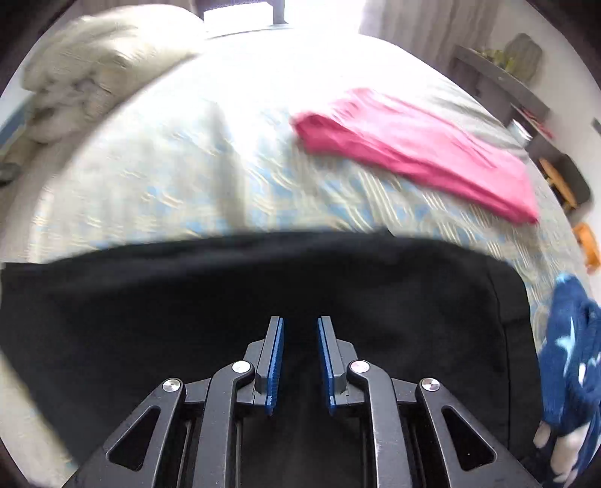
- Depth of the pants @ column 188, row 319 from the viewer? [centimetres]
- The depth is 15.0 centimeters.
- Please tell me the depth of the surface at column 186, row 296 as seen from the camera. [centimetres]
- Approximately 15.6 centimeters.
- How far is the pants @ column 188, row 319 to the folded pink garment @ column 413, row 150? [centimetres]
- That's roughly 28.7 centimeters.
